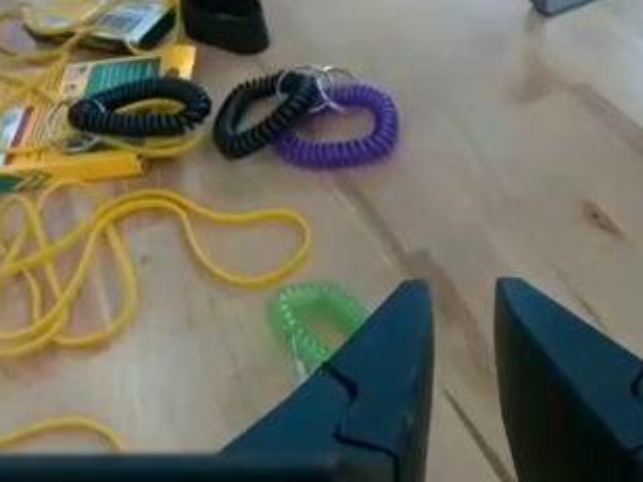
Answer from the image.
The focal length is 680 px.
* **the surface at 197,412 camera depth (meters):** 0.217
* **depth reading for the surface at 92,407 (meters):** 0.223
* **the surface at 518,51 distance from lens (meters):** 0.309
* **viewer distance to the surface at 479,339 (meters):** 0.216
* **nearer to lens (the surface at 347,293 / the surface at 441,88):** surface at 347,293
